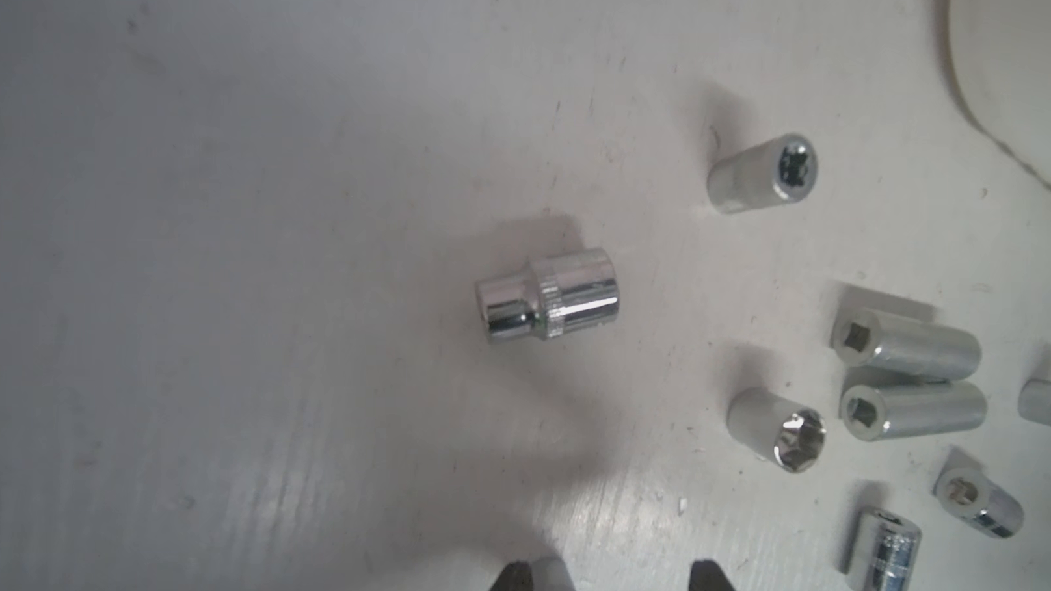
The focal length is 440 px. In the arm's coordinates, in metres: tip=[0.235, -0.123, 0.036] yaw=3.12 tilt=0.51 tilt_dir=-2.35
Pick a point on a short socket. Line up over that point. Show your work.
Short socket: at (780, 429)
Going straight down, the gripper lands at: (548, 510)
Gap right in the image ~ 0.057 m
Gap up in the image ~ 0.020 m
Image right, in the arm's axes = (cos(yaw), sin(yaw)) = (cos(3.12), sin(3.12)) = (-1.000, 0.022)
Image up, in the arm's axes = (-sin(yaw), cos(yaw)) = (-0.022, -1.000)
Move = gap right * image right + gap up * image up = 0.057 * (-1.000, 0.022) + 0.020 * (-0.022, -1.000) = (-0.057, -0.019) m
Goal = tip + move = (0.235, -0.123) + (-0.057, -0.019) = (0.178, -0.142) m
Distance to move = sqrt((-0.057)**2 + (-0.019)**2) = 0.060 m
Lined up to begin with (within 0.02 m)? 0.060 >= 0.02, so no
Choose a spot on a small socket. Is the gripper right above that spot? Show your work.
Small socket: at (971, 497)
Going straight down, the gripper lands at: (548, 510)
Gap right in the image ~ 0.156 m
Gap up in the image ~ -0.019 m, ignoring height (the point only appears above the landing spot because of the viewpoint)
Image right, in the arm's axes = (cos(yaw), sin(yaw)) = (cos(3.12), sin(3.12)) = (-1.000, 0.022)
Image up, in the arm's axes = (-sin(yaw), cos(yaw)) = (-0.022, -1.000)
Move = gap right * image right + gap up * image up = 0.156 * (-1.000, 0.022) + (-0.019) * (-0.022, -1.000) = (-0.156, 0.022) m
Goal = tip + move = (0.235, -0.123) + (-0.156, 0.022) = (0.079, -0.101) m
Distance to move = sqrt((-0.156)**2 + 0.022**2) = 0.158 m
Lined up (within 0.02 m)? 0.158 >= 0.02, so no
